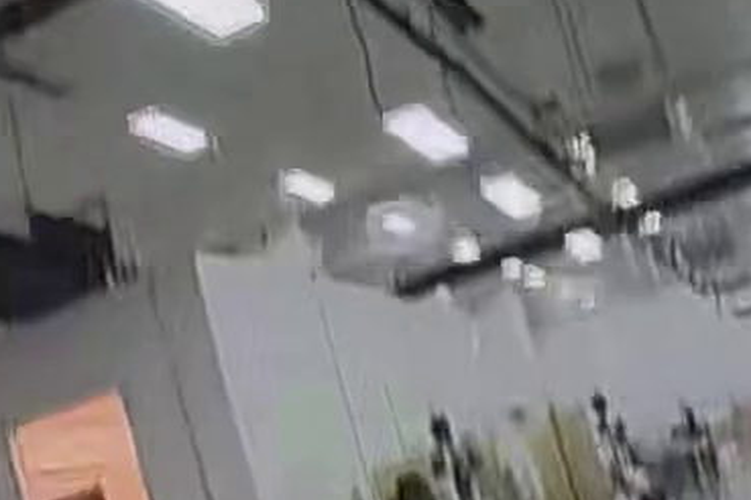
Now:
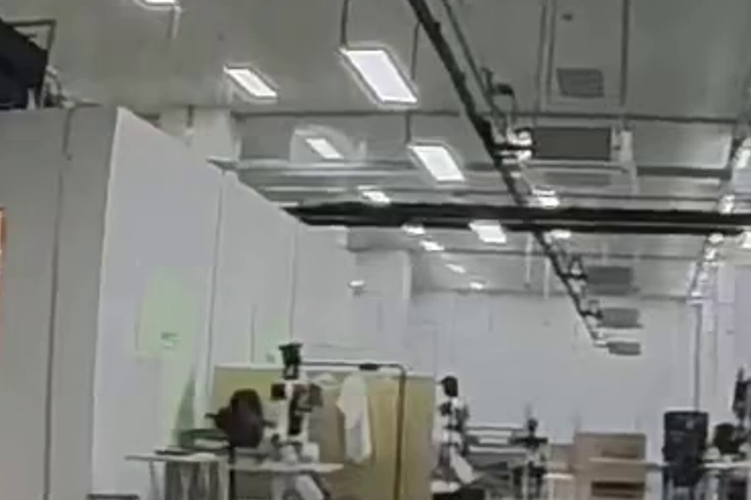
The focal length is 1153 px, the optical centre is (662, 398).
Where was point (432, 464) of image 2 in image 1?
[607, 484]
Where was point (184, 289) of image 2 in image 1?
[316, 403]
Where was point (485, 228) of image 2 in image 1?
[579, 242]
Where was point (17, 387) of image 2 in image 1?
out of view
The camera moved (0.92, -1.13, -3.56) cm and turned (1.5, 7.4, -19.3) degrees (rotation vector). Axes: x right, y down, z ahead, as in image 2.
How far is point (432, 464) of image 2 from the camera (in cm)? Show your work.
Same point in image 1: (607, 484)
Lens distortion: small
Corrected for the turn = (607, 484) rotated by (-1.5, -7.4, 19.3) degrees = (427, 467)
Shift in x = 427 - 432 = -5 px, too small to triangulate
Estimated depth ~ 779.8 cm
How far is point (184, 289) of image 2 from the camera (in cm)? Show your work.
Same point in image 1: (316, 403)
Lens distortion: too large to triangulate
Estimated depth ~ 776.5 cm
